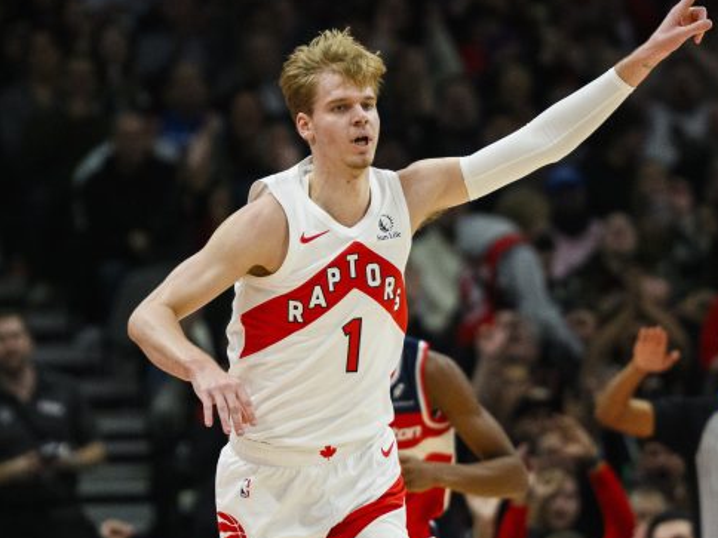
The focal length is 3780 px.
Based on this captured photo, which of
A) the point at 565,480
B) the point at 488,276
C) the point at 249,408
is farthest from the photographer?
the point at 488,276

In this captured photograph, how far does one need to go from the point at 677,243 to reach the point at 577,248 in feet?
2.66

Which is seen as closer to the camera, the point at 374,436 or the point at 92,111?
the point at 374,436

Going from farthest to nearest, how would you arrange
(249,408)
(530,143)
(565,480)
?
(565,480), (530,143), (249,408)

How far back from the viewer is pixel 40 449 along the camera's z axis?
22.2 metres

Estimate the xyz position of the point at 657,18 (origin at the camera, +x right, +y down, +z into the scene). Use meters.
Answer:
(2.66, -2.23, 33.66)

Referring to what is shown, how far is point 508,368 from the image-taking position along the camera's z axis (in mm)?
22910

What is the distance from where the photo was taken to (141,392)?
88.5ft

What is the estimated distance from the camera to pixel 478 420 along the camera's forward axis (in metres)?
15.6

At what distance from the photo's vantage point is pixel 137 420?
1071 inches

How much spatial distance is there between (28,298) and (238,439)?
16775 mm

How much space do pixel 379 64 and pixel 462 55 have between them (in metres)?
20.0

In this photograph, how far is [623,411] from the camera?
16.9 metres

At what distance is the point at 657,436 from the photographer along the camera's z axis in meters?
17.2

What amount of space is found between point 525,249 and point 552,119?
41.9ft

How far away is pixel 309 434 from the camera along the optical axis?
1206 centimetres

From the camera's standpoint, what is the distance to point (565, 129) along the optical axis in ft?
41.8

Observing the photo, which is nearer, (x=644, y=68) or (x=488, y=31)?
(x=644, y=68)

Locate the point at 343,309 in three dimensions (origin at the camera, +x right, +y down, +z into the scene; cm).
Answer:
(-5, 13, 1198)

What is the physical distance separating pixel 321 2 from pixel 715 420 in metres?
14.1

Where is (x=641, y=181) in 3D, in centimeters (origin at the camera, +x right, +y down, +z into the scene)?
(214, -66, 2868)

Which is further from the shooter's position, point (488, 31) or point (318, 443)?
point (488, 31)

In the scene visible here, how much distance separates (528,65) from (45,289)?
4793mm
